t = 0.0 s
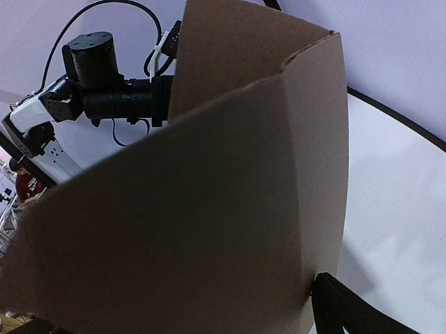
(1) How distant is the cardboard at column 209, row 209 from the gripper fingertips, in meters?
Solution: 0.060 m
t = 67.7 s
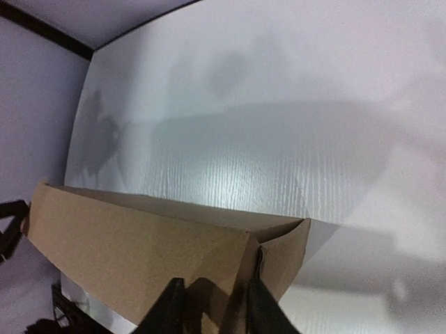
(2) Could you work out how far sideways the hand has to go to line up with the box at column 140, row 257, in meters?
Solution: 0.041 m left
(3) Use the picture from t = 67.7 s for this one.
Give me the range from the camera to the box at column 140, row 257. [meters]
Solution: 0.115 m
